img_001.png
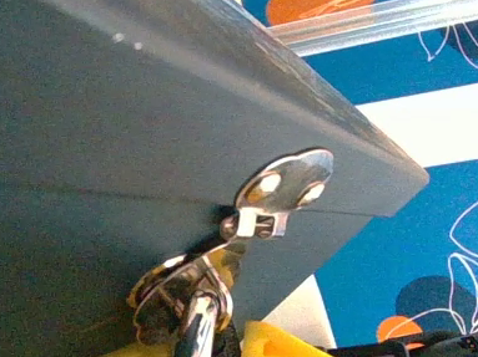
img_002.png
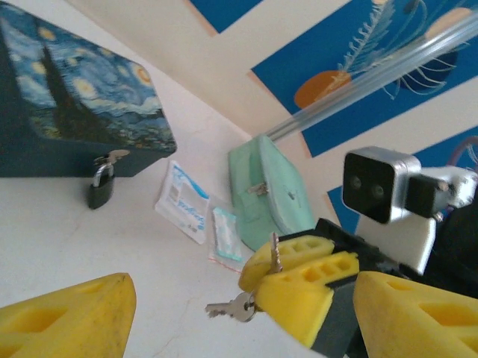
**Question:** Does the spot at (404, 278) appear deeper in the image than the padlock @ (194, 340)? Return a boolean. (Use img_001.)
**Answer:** True

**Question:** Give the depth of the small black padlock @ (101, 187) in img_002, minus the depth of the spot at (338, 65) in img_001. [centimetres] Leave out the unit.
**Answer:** -47.6

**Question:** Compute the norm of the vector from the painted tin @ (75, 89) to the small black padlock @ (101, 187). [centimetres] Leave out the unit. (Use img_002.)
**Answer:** 9.6

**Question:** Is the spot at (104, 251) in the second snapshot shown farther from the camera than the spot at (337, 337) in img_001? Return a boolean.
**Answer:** False

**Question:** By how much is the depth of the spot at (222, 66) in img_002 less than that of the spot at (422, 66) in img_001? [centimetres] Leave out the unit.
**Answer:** 10.9

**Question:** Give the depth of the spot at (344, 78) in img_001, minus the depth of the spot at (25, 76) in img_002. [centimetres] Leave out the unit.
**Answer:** 54.8

